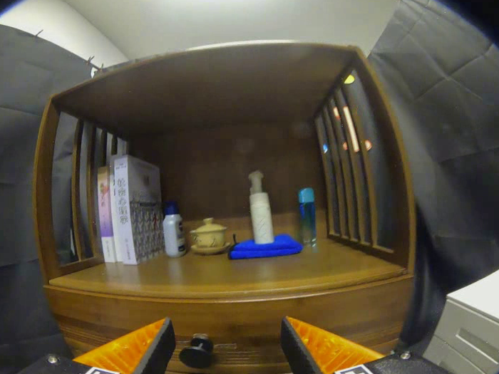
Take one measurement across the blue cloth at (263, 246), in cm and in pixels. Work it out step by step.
Actual size ≈ 13.1 cm
Edges: (230, 251), (298, 242)
Size in the image = √((298 − 230)² + (251 − 242)²) = 69 px
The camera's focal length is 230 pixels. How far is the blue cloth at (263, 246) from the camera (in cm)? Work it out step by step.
Depth = focal length × actual size / size in the image = 230 × 13.1 / 69 = 43.7 cm
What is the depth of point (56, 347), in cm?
64.8
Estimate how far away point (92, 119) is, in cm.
41.0
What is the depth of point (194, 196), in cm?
61.3
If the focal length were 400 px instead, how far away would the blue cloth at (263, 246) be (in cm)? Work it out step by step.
Depth = focal length × actual size / size in the image = 400 × 13.1 / 69 = 75.9 cm
